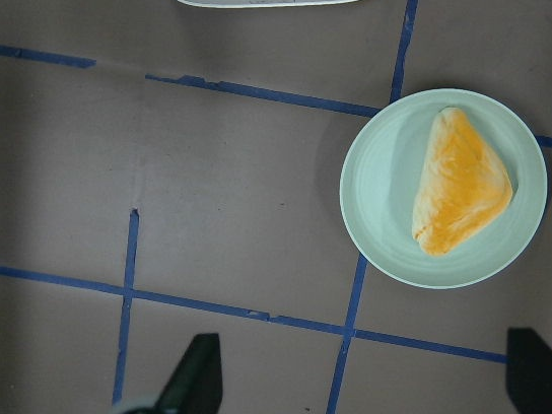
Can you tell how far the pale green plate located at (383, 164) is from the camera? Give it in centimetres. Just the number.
47.2
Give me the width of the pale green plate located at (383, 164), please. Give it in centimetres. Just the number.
20.0
